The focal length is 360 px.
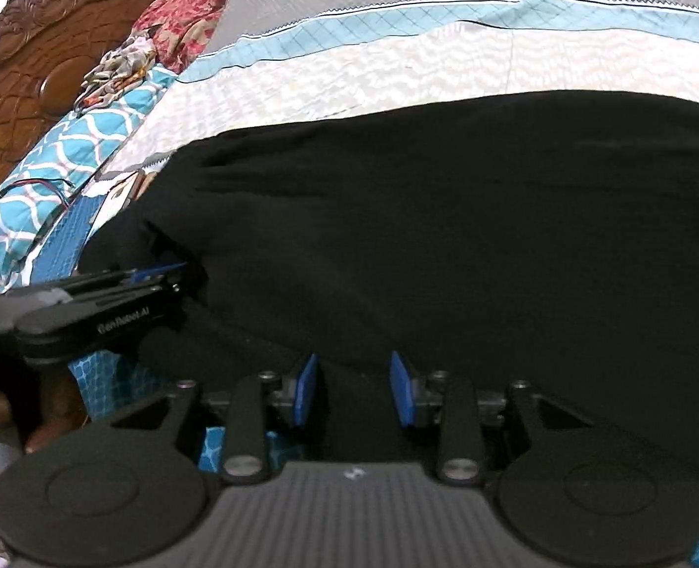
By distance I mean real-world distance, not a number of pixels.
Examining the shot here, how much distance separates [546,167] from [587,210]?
0.100ft

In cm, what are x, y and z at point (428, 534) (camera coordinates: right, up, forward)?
(1.1, -3.5, 4.2)

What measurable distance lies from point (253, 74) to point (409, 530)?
2.052 feet

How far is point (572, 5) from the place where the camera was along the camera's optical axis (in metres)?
0.28

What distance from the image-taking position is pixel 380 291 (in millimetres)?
162

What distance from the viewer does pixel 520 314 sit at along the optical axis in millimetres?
132

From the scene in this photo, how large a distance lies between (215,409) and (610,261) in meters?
0.15

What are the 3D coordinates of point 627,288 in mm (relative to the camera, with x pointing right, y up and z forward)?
(109, -2, 115)

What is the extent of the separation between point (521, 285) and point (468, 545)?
0.382 feet

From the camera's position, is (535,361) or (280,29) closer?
(535,361)

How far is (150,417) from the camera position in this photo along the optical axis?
75mm

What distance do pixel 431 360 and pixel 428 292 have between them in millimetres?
31

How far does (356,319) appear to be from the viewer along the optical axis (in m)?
0.16

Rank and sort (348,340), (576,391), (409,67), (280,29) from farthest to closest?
(280,29), (409,67), (348,340), (576,391)

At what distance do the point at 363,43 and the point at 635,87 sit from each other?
351 mm

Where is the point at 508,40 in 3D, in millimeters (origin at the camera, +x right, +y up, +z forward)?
(178, 274, 322)

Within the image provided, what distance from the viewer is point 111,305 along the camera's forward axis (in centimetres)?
15.9

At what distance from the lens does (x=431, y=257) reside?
0.528 feet

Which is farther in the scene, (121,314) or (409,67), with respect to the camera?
(409,67)

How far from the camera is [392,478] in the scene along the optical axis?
0.177 feet

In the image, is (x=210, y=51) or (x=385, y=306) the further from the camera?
(x=210, y=51)

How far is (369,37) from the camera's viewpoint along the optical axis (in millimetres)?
423

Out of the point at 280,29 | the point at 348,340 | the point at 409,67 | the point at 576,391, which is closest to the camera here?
the point at 576,391
